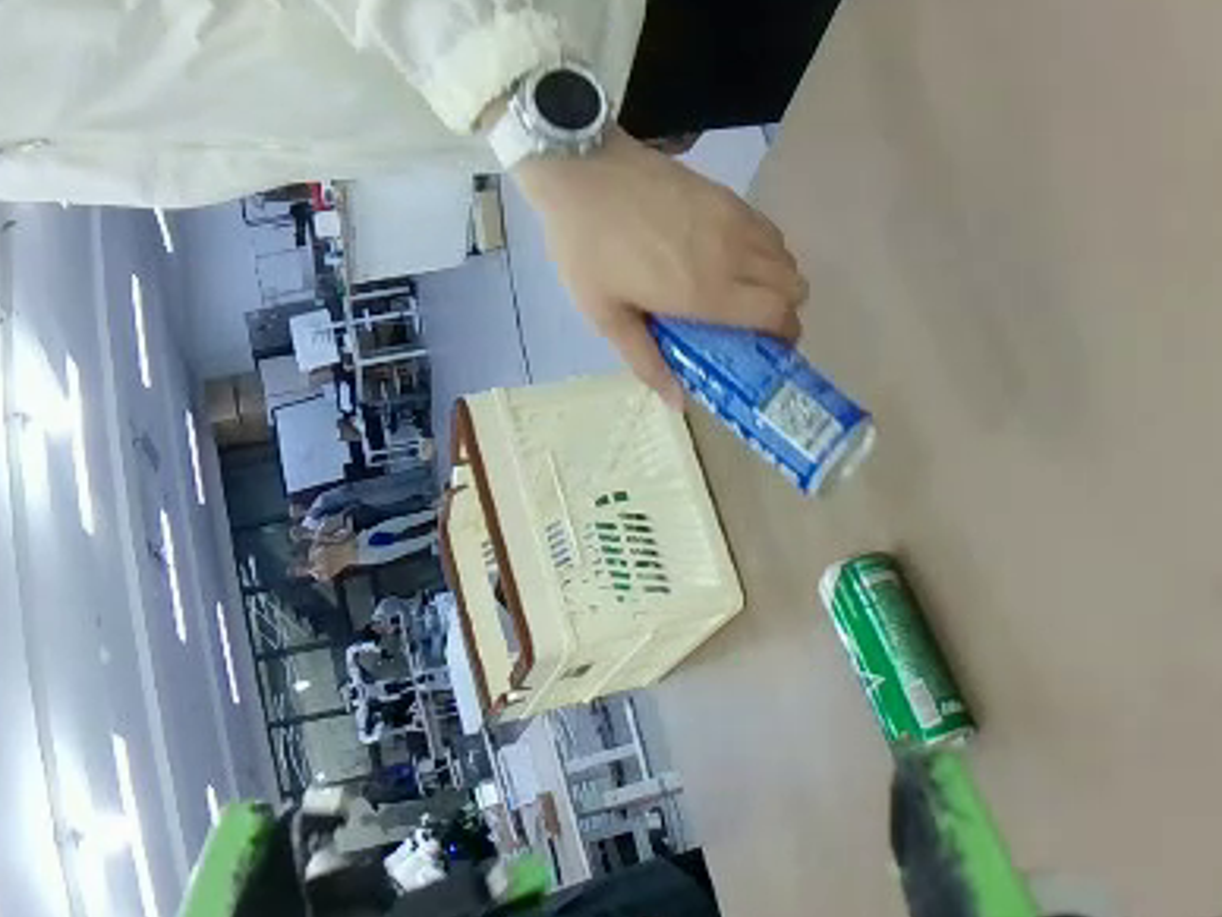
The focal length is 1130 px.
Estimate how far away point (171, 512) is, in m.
4.761
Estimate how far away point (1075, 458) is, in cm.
52.2
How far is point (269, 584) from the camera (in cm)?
487.6
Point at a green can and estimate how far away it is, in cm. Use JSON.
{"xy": [899, 650], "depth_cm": 68.0}
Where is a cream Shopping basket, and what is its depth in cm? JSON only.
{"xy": [599, 534], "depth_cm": 98.8}
